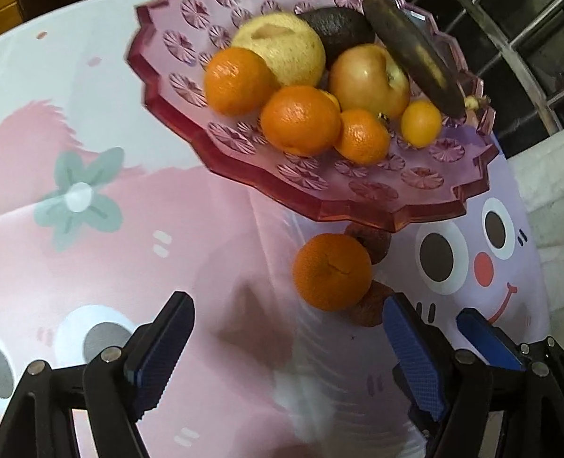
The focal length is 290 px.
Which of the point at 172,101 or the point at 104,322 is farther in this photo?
the point at 104,322

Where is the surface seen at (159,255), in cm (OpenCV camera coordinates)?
(-7.4, 1.7, 16.4)

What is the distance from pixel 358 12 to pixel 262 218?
0.612 feet

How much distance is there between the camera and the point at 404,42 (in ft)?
0.49

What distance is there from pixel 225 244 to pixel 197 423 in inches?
4.56

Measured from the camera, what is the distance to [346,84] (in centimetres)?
17.3

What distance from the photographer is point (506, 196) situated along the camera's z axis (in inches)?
10.25

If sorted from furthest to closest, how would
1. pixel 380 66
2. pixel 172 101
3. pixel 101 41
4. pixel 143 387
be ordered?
pixel 101 41, pixel 380 66, pixel 172 101, pixel 143 387

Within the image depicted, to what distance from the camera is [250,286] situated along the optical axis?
0.568 feet

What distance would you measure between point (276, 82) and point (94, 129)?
136mm

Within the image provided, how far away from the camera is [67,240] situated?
0.491 ft

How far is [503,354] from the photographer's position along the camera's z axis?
114mm

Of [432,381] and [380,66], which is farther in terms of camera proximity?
[380,66]

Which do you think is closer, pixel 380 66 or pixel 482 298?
pixel 380 66

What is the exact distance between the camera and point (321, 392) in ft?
0.54

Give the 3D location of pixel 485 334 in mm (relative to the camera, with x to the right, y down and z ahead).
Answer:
(114, 61, 126)

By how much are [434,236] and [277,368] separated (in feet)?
0.52

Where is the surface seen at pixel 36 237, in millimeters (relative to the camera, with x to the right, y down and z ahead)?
(-166, 7, 143)

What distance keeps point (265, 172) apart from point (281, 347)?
4.25 inches

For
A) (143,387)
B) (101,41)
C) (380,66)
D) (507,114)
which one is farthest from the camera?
(507,114)

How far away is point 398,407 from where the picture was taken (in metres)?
0.17

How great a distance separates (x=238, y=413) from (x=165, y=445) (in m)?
0.05

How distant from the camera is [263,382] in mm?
159
